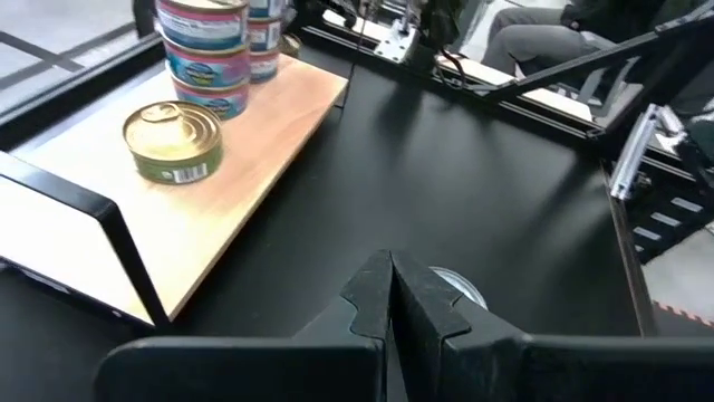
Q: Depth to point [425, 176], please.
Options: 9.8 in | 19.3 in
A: 19.3 in
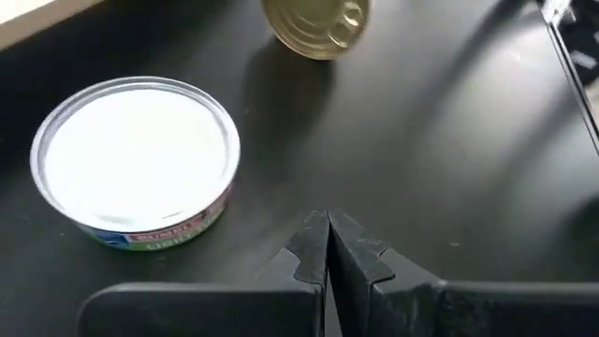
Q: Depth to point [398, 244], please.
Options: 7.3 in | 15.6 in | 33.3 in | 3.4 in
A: 7.3 in
